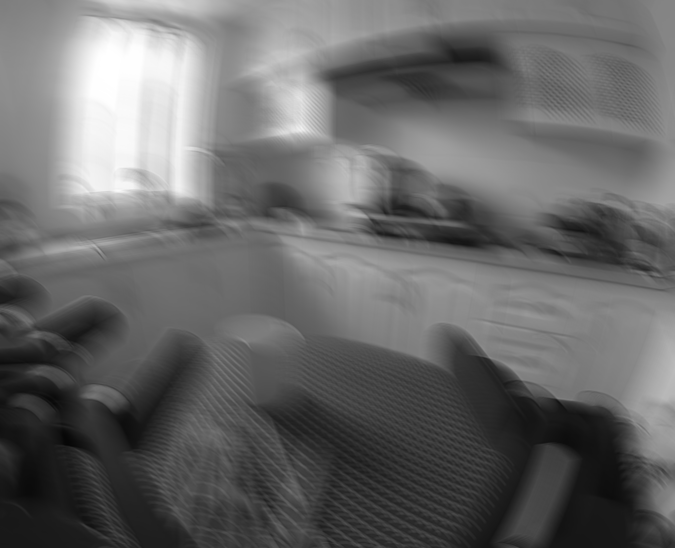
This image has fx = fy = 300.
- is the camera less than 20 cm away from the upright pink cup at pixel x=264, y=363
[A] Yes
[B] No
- B
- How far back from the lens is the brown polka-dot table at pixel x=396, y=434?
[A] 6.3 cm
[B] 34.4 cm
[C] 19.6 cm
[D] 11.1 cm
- B
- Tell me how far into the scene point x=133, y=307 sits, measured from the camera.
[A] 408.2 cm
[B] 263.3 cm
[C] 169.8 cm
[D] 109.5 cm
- D
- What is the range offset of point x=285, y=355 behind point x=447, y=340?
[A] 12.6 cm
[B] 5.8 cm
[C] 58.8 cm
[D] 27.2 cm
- D
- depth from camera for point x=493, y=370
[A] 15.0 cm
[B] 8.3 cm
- B
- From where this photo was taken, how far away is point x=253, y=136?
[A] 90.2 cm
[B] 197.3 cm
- B
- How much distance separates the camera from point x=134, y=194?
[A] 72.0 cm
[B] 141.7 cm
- B
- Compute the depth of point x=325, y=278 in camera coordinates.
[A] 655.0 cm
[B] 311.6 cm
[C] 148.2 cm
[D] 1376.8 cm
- C
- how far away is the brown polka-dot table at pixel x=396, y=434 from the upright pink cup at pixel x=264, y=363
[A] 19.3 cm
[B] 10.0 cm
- A
